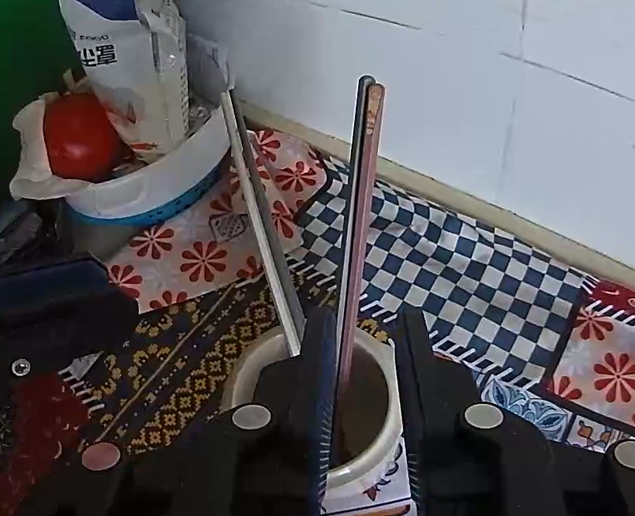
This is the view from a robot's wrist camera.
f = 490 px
- Which lies at the greater depth: pixel x=149, y=236 or pixel x=481, y=473?
- Pixel x=149, y=236 sits farther back.
- Work out how far pixel x=403, y=80 is from the camera's viewpoint.
- I'd say 31.0 centimetres.
- How long would a straight line from pixel x=403, y=80 to pixel x=481, y=473 be?
- About 28.6 centimetres, straight-line.
